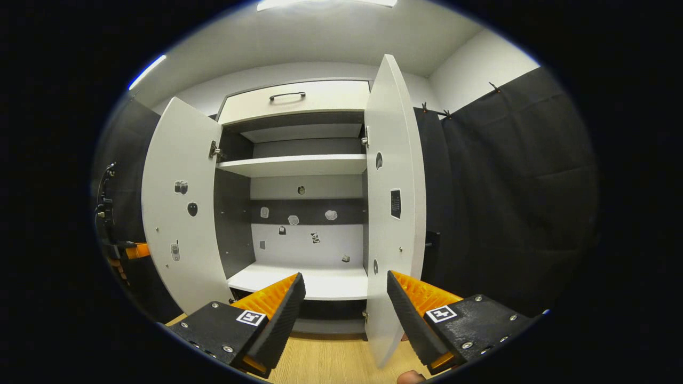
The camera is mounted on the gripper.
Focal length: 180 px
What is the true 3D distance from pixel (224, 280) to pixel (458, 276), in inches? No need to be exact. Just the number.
53
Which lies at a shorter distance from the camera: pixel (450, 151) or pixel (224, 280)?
pixel (224, 280)
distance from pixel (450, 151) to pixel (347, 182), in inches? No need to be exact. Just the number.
36
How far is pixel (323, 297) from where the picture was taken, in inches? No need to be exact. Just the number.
17
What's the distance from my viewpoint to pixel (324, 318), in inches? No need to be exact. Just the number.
24
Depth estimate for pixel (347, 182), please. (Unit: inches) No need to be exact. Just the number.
31
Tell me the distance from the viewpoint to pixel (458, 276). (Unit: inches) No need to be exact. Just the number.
34
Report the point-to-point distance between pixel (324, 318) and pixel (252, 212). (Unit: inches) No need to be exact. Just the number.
27
